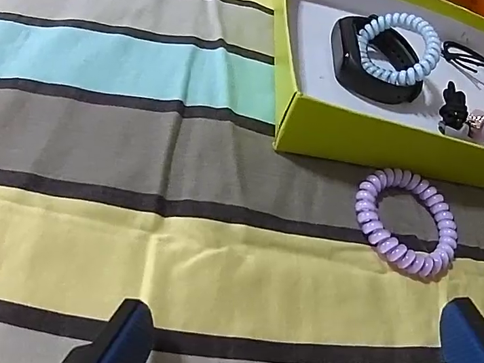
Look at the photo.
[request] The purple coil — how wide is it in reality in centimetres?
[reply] About 5 cm
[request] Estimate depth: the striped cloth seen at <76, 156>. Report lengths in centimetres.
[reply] About 15 cm
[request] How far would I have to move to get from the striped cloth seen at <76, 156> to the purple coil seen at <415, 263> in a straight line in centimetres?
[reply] About 15 cm
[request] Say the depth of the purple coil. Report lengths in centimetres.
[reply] About 17 cm
